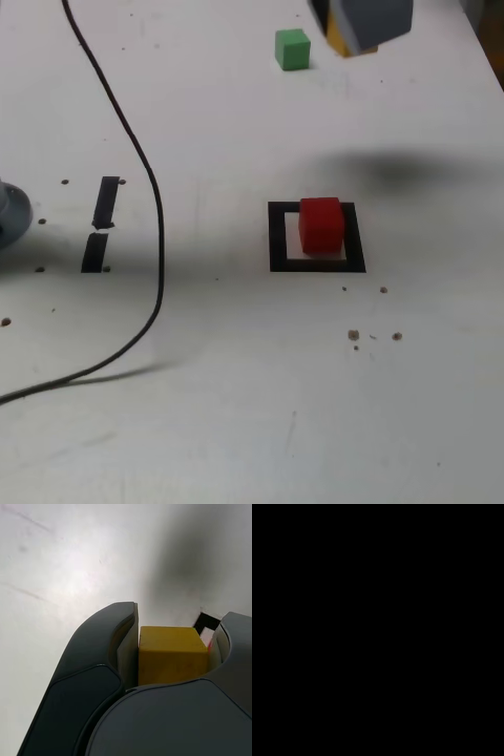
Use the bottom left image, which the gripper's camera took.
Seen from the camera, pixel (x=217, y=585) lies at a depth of 28 centimetres.
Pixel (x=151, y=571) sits 27 centimetres from the camera.
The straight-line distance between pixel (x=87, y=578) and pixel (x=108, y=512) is 8 centimetres.
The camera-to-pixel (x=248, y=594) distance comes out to 28 centimetres.
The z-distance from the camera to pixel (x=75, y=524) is 25 centimetres.
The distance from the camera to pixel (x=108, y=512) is 24 centimetres.
